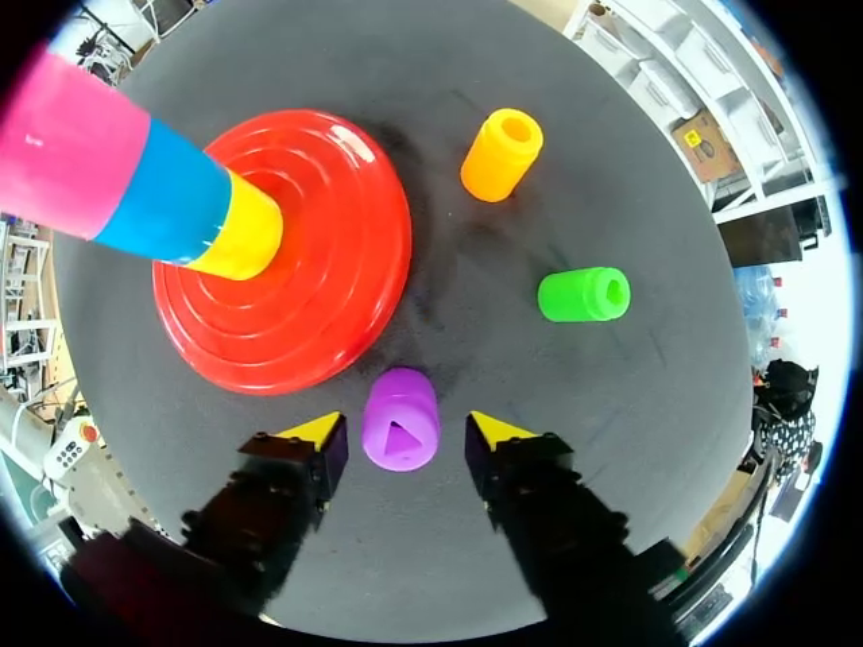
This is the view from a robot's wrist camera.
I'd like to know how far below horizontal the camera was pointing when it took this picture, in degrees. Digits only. 86
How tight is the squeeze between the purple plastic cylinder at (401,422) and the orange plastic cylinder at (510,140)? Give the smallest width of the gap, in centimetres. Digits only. 9
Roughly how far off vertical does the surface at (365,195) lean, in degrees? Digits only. 87
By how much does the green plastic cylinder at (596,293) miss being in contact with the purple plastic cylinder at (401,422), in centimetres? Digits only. 7
